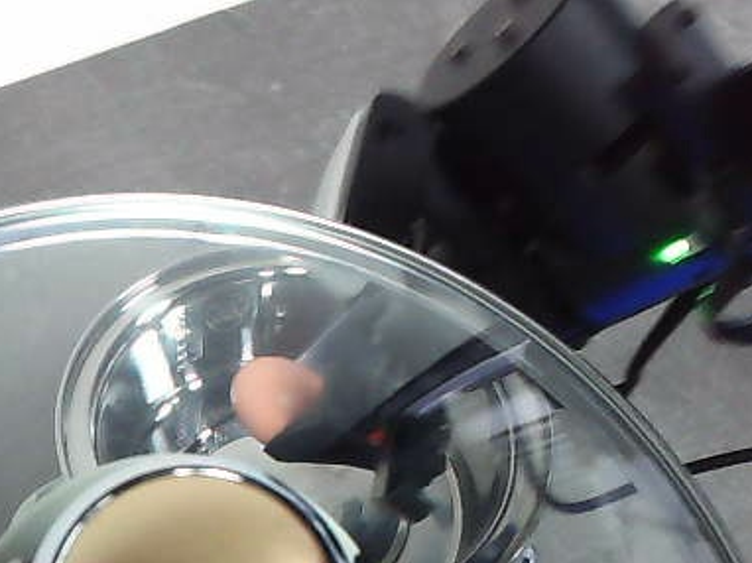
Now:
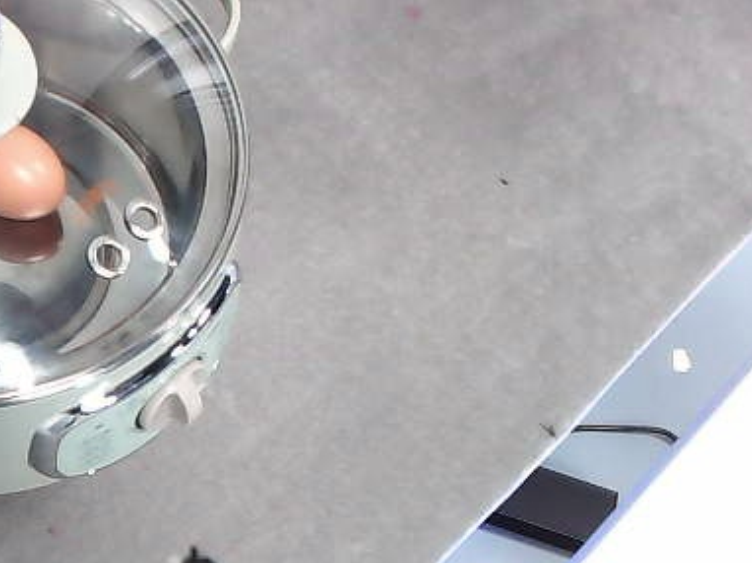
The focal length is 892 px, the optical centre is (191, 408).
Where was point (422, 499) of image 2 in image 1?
out of view
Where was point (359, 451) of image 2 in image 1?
out of view
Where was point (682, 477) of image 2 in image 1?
out of view
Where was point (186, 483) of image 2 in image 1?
out of view
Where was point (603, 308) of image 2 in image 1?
out of view
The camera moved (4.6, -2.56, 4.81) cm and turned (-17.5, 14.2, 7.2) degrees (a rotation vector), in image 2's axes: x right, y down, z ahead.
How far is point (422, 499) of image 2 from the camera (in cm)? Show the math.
Same point in image 1: out of view, so can't triangulate
Depth ≈ 47.8 cm
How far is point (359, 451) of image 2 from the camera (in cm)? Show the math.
Same point in image 1: out of view, so can't triangulate
Depth ≈ 48.3 cm
